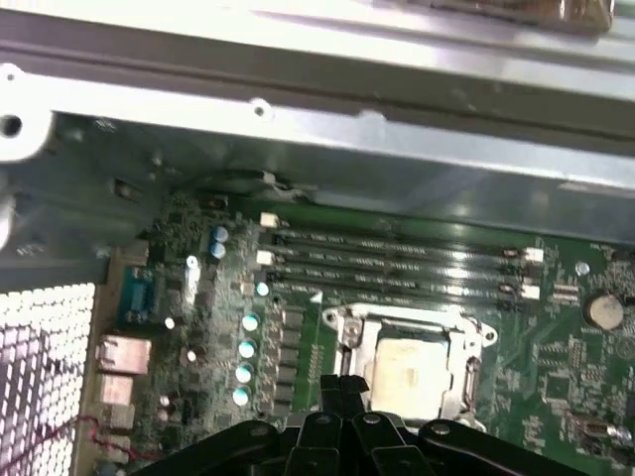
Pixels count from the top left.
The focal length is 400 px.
Tell me which of the spot at [128, 418] and the spot at [100, 63] sits nearer to the lens.
Answer: The spot at [100, 63]
Is the spot at [66, 60] further back in the scene than the spot at [55, 381]? Write 1 for yes and 0 for no.
Answer: 0
What's the camera depth reading for the green circuit board at [556, 368]?
Answer: ~0.231 m
